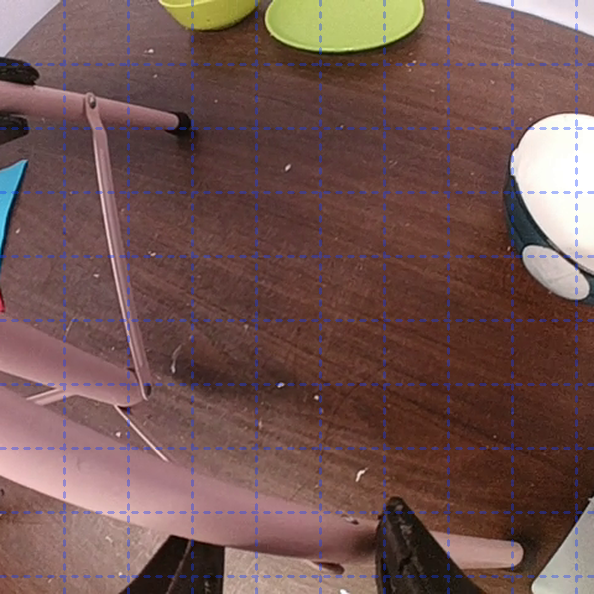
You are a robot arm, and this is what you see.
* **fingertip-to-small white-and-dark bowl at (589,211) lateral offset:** 18.5 centimetres right
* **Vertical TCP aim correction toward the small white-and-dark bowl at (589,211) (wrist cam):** Up
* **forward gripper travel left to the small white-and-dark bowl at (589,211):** 15.6 centimetres
